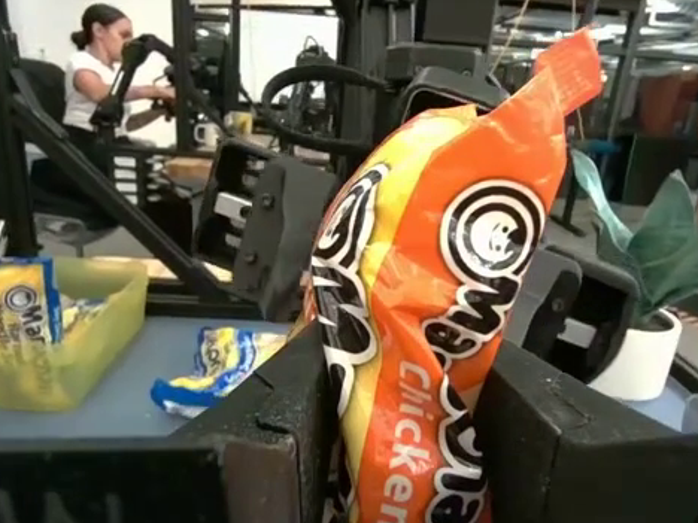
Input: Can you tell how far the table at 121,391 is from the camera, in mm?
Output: 425 millimetres
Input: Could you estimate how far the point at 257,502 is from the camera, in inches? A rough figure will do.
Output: 2 inches
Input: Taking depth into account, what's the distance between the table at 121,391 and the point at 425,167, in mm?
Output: 429 millimetres
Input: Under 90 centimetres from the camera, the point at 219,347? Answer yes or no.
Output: yes
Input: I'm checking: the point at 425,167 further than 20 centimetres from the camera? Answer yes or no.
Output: no
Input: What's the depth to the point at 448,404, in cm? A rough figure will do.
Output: 8 centimetres
